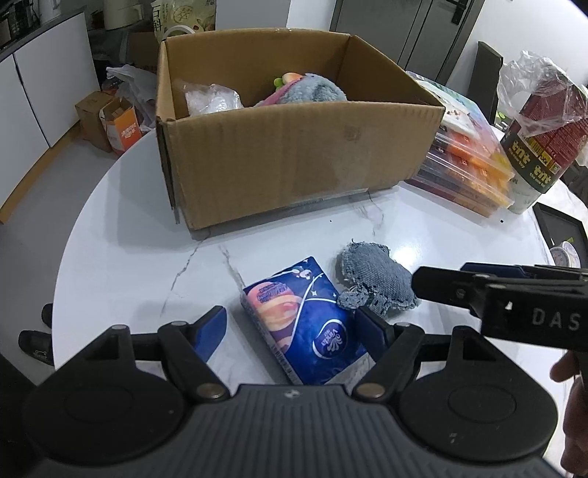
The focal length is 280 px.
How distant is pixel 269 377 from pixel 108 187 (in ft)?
0.69

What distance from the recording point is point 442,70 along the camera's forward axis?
48.98 inches

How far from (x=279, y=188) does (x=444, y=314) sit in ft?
0.53

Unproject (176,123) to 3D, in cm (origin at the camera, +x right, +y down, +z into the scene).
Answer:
(-5.4, -5.7, 11.1)

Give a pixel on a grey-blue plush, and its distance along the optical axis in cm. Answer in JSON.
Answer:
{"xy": [312, 92], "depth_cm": 17.4}

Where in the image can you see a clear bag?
(213, 99)

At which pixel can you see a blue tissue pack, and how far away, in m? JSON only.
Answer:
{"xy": [305, 324], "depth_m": 0.150}

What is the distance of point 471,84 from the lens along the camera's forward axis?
1.16m

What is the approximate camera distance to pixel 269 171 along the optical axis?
158mm

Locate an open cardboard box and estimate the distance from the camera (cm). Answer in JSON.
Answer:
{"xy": [294, 166], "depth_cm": 16.3}

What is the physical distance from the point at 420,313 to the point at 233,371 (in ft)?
0.47

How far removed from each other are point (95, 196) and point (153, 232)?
8.1 cm

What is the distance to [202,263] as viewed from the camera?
185 millimetres

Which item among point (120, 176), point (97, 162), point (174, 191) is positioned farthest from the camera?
point (97, 162)

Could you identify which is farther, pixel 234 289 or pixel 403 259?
pixel 403 259

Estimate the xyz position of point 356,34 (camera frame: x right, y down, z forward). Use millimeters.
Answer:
(400, -1294, 1267)

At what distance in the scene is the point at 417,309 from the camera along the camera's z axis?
19.1 cm

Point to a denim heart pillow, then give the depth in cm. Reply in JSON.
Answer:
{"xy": [375, 279], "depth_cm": 17.3}

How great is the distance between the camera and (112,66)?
1152 mm

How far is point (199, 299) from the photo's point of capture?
172 millimetres

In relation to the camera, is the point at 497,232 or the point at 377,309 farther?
the point at 497,232

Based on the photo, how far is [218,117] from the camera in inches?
4.65

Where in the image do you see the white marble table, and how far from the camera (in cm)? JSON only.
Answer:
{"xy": [129, 257], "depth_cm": 17.7}
